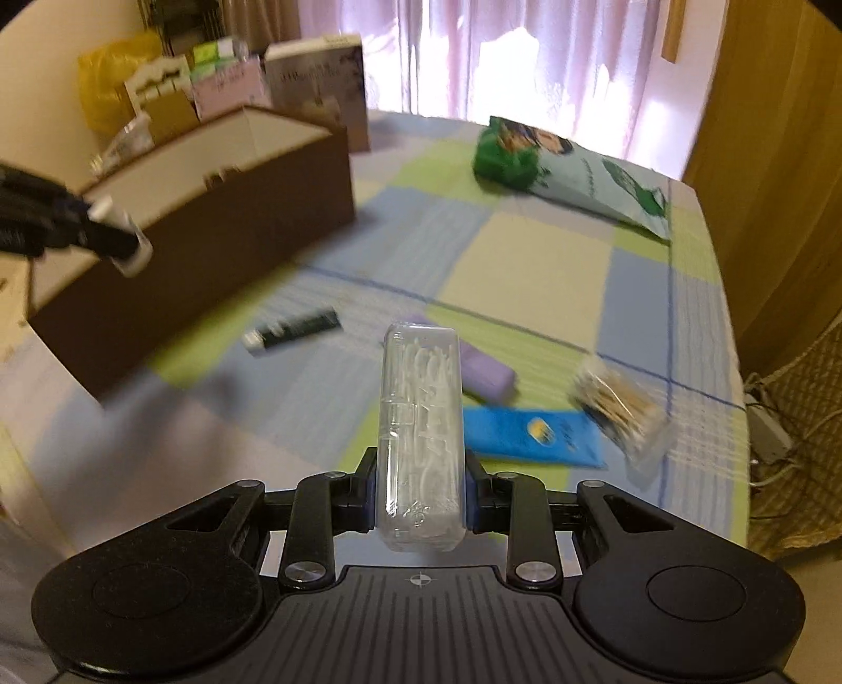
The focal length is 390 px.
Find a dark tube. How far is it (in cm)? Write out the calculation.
Pixel: (294, 332)
Edge pixels: (243, 346), (338, 316)
Size in the image = √((338 − 243)² + (346 − 316)²) = 100 px
Physical size ≈ 8.5 cm
Depth = focal length × physical size / size in the image = 390 × 8.5 / 100 = 33.1 cm
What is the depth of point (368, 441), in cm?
26.8
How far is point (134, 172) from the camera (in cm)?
36.3
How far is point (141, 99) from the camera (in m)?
0.862
